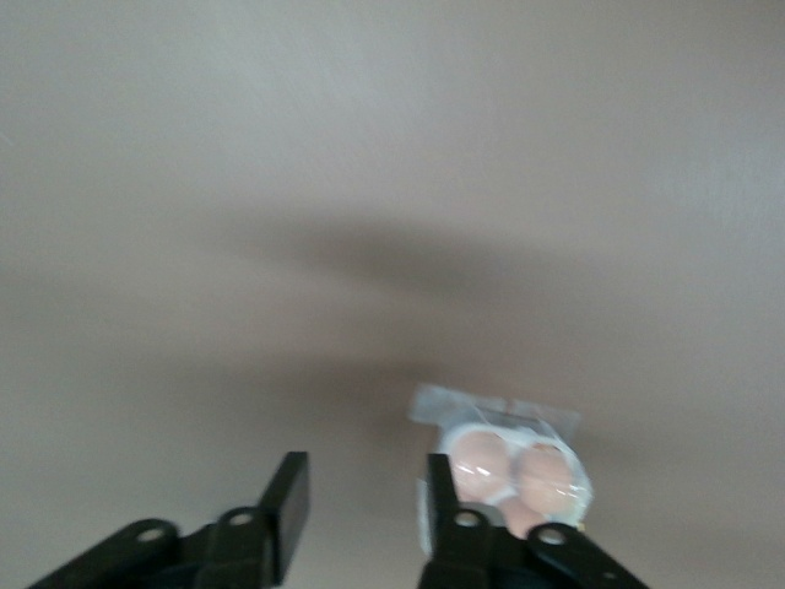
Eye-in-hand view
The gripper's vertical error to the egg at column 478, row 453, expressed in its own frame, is 59 mm down.
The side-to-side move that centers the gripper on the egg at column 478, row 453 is 68 mm right.
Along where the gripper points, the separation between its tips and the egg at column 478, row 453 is 163 mm.
